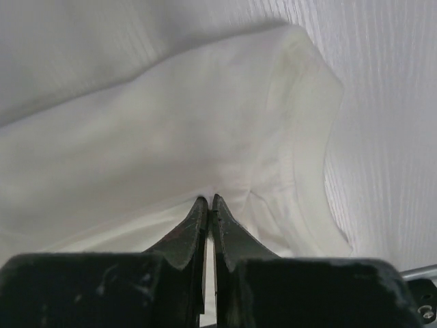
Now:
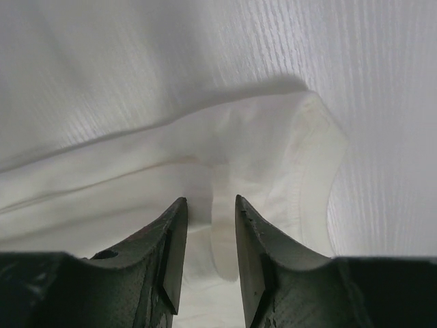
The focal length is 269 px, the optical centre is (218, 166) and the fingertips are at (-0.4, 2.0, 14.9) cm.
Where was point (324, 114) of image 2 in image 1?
[313, 55]
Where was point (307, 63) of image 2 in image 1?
[293, 1]
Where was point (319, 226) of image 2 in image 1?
[316, 190]
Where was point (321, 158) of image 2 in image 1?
[314, 110]
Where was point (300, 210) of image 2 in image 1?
[294, 173]
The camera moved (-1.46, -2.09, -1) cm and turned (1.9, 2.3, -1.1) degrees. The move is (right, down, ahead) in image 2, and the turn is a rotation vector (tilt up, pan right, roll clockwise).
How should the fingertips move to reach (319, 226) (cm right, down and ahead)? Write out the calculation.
Same point in image 1: (316, 190)
Lens distortion: small
Corrected for the turn = (316, 190) rotated by (-1.9, -2.3, 1.1) degrees = (304, 200)
Disparity in y = 200 − 226 = -26 px
Pixels from centre = 200 − 166 = 34 px
Depth = (focal length × move down − pixels from centre × move ahead) ÷ disparity = (269 × (-2.09) − 34 × (-1)) ÷ (-26) = (-562.21 − (-34)) ÷ (-26) = -528.21 ÷ (-26) = 20.3 cm
Right of the camera = (x − centre x) × depth ÷ focal length = (319 − 218) × 20.3 ÷ 269 = 7.6 cm
Down from the camera = (y − centre y) × depth ÷ focal length = (226 − 166) × 20.3 ÷ 269 = 4.5 cm
From the fingertips = (right, down, depth) − fingertips = (7.6, 4.5, 20.3) − (-0.4, 2.0, 14.9) = (8.0, 2.5, 5.4) cm
Would the fingertips close on that exact spot? no
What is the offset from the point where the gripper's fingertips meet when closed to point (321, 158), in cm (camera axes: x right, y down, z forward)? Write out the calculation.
Same point in image 1: (314, 110)
Lens distortion: small
Corrected for the turn = (314, 110) rotated by (-1.9, -2.3, 1.1) degrees = (302, 122)
Disparity in y = 122 − 158 = -36 px
Pixels from centre = 122 − 166 = -44 px
Depth = (focal length × move down − pixels from centre × move ahead) ÷ disparity = (269 × (-2.09) − (-44) × (-1)) ÷ (-36) = (-562.21 − 44) ÷ (-36) = -606.21 ÷ (-36) = 16.8 cm
Right of the camera = (x − centre x) × depth ÷ focal length = (321 − 218) × 16.8 ÷ 269 = 6.4 cm
Down from the camera = (y − centre y) × depth ÷ focal length = (158 − 166) × 16.8 ÷ 269 = -0.5 cm
From the fingertips = (right, down, depth) − fingertips = (6.4, -0.5, 16.8) − (-0.4, 2.0, 14.9) = (6.8, -2.5, 1.9) cm
Would the fingertips close on that exact spot? no
